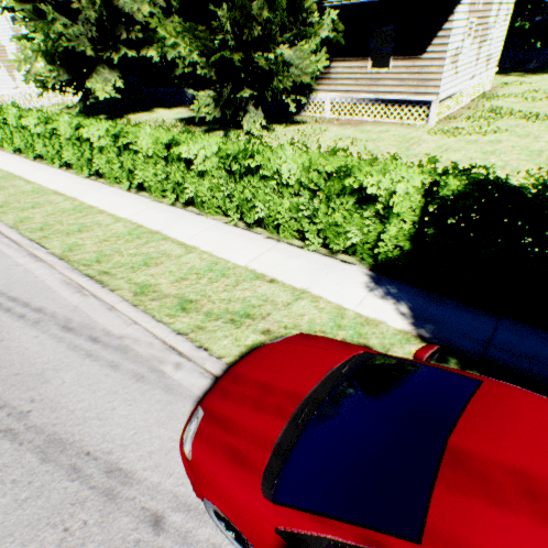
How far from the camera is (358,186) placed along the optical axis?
18.3 feet

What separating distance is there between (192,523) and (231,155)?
6.16 m

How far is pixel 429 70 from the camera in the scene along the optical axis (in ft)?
47.0

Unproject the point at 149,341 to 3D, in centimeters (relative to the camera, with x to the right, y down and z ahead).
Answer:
(-188, 102, 520)

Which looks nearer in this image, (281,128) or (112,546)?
(112,546)

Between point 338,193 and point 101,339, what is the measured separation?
14.9 ft

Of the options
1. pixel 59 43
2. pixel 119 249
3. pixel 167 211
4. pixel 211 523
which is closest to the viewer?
pixel 211 523

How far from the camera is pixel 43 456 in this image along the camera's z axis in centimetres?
376

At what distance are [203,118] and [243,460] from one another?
1945cm

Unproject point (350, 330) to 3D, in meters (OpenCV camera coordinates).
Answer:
(1.08, 0.81, 5.06)

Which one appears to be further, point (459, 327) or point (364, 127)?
point (364, 127)

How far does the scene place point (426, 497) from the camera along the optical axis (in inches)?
76.5

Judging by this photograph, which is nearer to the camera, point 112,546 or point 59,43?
point 112,546

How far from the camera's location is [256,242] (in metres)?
7.35

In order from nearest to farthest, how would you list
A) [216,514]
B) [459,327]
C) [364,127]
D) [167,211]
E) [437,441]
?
[437,441] → [216,514] → [459,327] → [167,211] → [364,127]

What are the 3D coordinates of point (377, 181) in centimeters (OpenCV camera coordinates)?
(164, -147, 569)

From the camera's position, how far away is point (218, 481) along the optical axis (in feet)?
8.52

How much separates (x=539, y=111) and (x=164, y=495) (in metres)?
20.3

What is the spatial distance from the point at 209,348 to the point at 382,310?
2.64m

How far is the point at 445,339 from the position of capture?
4.87 metres

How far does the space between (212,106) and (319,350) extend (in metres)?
14.3

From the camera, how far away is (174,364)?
4805 millimetres

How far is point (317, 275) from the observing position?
6.26 m
